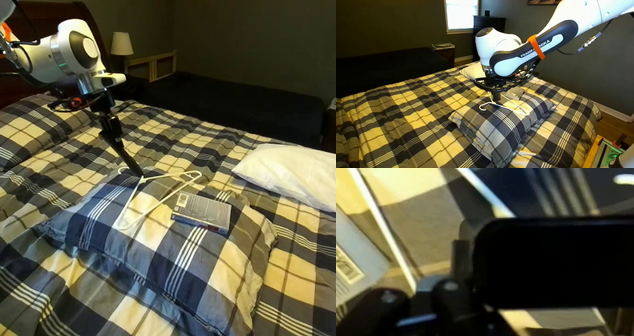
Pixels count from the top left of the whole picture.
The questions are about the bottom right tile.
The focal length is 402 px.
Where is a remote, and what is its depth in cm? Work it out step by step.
Location: (573, 262)
Edges: (572, 217), (574, 307)
Size in pixels = √((574 - 572)² + (307 - 217)²) = 90 px
Real size ≈ 2.3 cm
Distance from the camera = focal length × real size / size in pixels = 402 × 2.3 / 90 = 10.3 cm
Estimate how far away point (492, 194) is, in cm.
31.9
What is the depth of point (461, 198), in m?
0.33
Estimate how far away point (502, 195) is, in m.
0.32
